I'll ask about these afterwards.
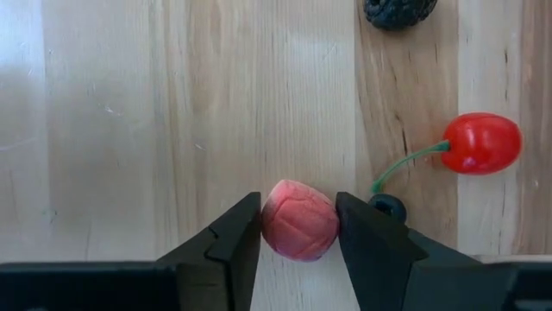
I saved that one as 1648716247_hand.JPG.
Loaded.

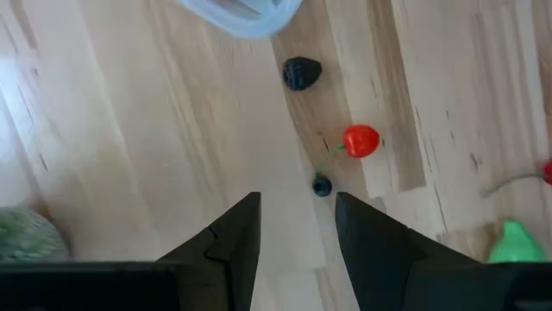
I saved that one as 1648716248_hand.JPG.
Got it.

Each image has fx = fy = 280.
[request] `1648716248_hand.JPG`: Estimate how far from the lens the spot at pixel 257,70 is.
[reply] approximately 0.207 m
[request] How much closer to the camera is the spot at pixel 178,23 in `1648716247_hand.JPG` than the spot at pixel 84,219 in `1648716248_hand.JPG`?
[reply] 0.121 m
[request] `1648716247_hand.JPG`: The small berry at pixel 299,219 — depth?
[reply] approximately 0.096 m
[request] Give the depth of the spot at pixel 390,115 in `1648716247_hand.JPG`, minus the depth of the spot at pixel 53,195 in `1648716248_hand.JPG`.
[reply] -0.119 m
